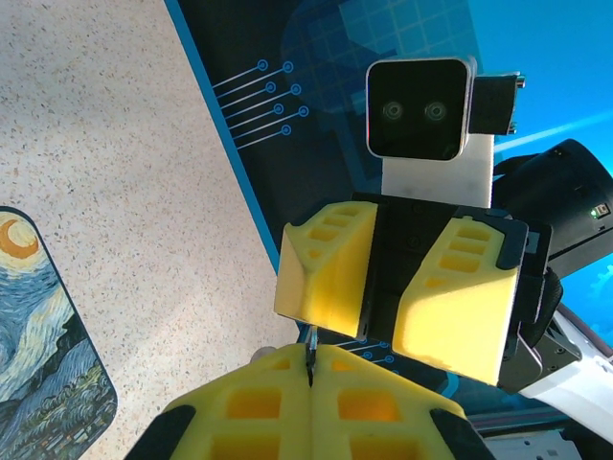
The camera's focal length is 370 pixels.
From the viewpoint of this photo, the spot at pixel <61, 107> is 32.2 cm away.
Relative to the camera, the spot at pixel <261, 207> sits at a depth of 69.3 cm.
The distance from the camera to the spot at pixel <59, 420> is 17.9 cm.
